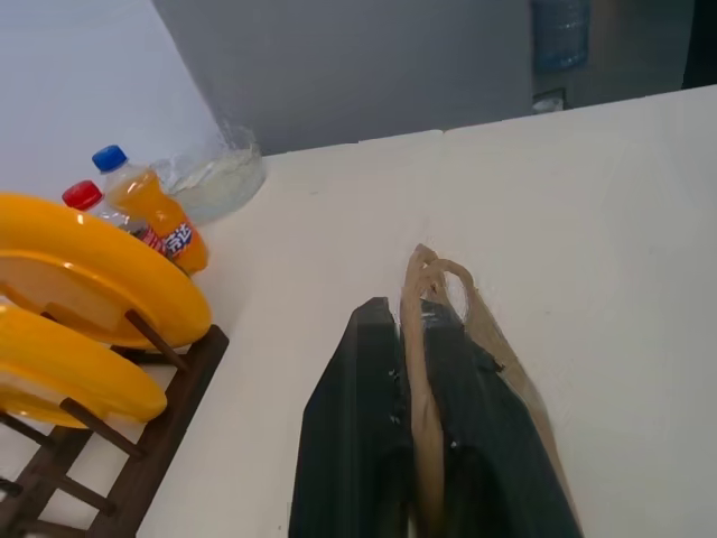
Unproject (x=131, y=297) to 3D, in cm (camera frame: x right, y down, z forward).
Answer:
(-15.6, 1.7, 30.0)

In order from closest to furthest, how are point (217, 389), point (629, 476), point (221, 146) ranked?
point (629, 476), point (217, 389), point (221, 146)

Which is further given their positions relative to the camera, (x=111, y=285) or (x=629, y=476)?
(x=111, y=285)

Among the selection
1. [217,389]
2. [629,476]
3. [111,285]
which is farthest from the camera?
[217,389]

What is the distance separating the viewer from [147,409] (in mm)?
303

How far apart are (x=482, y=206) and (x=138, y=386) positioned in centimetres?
33.1

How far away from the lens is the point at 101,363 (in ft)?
0.82

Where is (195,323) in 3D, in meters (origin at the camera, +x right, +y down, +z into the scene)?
(-0.127, 0.039, 0.342)

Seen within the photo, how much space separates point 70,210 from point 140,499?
0.20 m

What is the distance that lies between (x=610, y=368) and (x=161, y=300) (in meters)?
0.30

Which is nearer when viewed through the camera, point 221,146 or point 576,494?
point 576,494

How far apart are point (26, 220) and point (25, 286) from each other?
0.09 metres

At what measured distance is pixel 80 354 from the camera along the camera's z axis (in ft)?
0.80

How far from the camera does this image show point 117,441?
0.983 ft

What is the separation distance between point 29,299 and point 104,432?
0.14 meters

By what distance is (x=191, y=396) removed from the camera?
1.156 ft

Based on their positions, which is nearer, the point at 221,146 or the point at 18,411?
the point at 18,411

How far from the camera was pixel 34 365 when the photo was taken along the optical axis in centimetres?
23.8

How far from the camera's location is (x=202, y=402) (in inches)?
14.26

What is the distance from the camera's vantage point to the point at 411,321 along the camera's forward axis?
0.08 meters

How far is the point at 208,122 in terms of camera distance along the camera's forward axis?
2.393 ft

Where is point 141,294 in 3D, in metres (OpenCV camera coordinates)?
(-0.149, 0.014, 0.299)

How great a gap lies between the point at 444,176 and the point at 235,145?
315 mm
